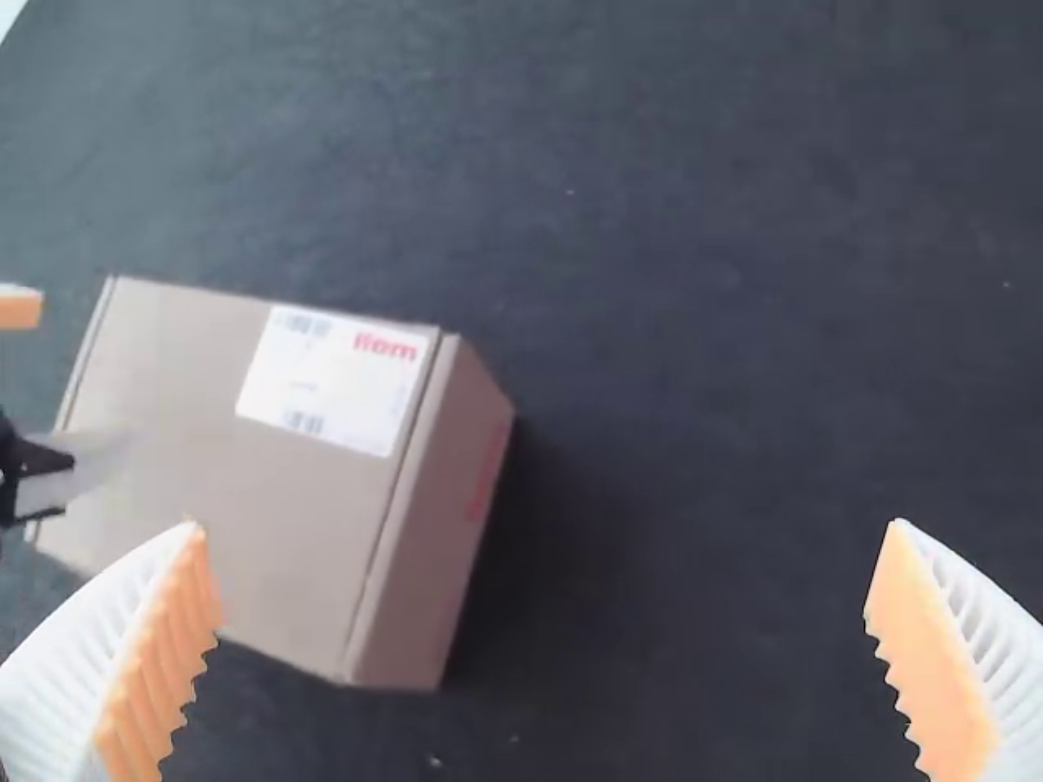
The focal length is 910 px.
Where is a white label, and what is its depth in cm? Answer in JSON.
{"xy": [333, 378], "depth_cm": 31.5}
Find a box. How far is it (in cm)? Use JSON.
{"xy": [277, 474], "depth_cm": 30.8}
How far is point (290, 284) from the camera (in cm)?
44.5
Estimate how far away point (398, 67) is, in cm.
48.1
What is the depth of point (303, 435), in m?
0.31
